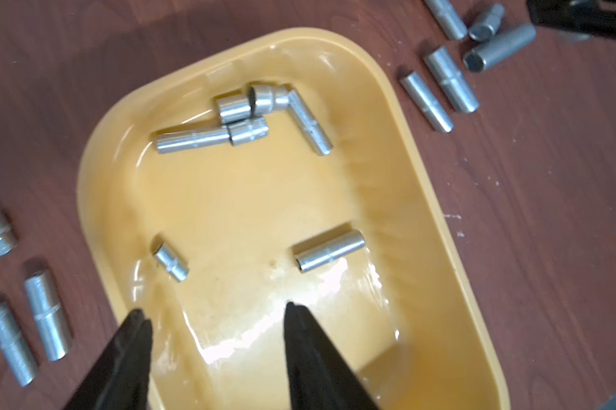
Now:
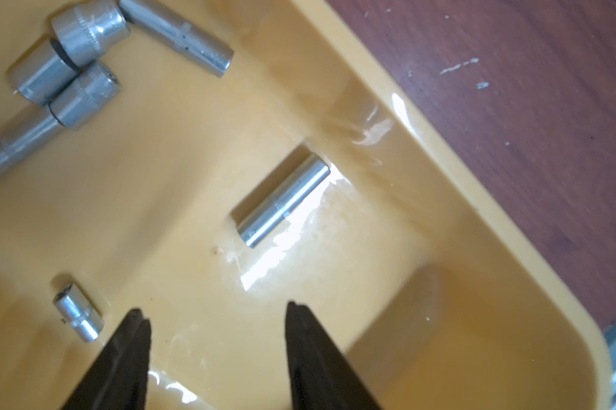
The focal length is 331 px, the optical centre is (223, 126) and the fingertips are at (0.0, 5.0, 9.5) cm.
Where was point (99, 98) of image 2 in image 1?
[255, 135]
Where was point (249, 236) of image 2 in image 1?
[304, 263]
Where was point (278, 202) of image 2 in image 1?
[329, 249]
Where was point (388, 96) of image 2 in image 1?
[433, 206]
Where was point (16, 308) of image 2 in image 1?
[139, 240]
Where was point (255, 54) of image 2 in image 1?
[345, 153]
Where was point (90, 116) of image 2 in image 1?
[245, 142]
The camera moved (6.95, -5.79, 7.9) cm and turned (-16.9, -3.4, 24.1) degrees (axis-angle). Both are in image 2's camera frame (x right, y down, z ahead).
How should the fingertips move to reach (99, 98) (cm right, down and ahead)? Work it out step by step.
Match in image 1: (255, 135)
Lens distortion: small
Corrected for the turn = (255, 135) rotated by (16.9, 3.4, -24.1) degrees = (256, 19)
Shift in x = 256 − 99 = 157 px
Pixels from centre = 256 − 223 = 33 px
Depth = (focal length × move right − pixels from centre × move ahead) ÷ shift = (331 × 6.95 − 33 × 7.9) ÷ 157 = (2300.45 − 260.7) ÷ 157 = 2039.75 ÷ 157 = 13.0 cm
Right of the camera = (x − centre x) × depth ÷ focal length = (99 − 223) × 13.0 ÷ 331 = -4.9 cm
Down from the camera = (y − centre y) × depth ÷ focal length = (98 − 126) × 13.0 ÷ 331 = -1.1 cm
Offset = (right, down, depth) − fingertips = (-4.9, -1.1, 13.0) − (0.0, 5.0, 9.5) = (-4.9, -6.1, 3.5) cm
Between the fingers? no
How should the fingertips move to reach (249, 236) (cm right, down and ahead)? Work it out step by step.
Match in image 1: (304, 263)
Lens distortion: small
Corrected for the turn = (304, 263) rotated by (16.9, 3.4, -24.1) degrees = (347, 116)
Shift in y = 116 − 236 = -120 px
Pixels from centre = 116 − 126 = -10 px
Depth = (focal length × move down − pixels from centre × move ahead) ÷ shift = (331 × (-5.79) − (-10) × 7.9) ÷ (-120) = (-1916.49 − (-79)) ÷ (-120) = -1837.49 ÷ (-120) = 15.3 cm
Right of the camera ≈ 1.2 cm
Down from the camera ≈ 4.8 cm
Offset = (right, down, depth) − fingertips = (1.2, 4.8, 15.3) − (0.0, 5.0, 9.5) = (1.2, -0.2, 5.8) cm
Between the fingers? no
